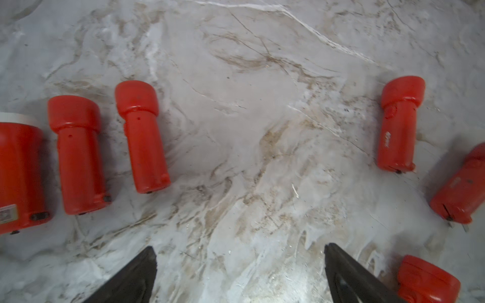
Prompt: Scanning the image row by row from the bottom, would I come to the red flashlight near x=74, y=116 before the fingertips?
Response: No.

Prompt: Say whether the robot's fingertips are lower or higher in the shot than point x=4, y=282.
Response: The robot's fingertips are higher in the shot.

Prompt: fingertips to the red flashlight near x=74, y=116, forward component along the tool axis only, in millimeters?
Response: 124 mm forward.

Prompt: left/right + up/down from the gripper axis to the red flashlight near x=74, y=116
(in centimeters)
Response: It's 18.1 cm to the left and 4.2 cm up in the gripper's frame.

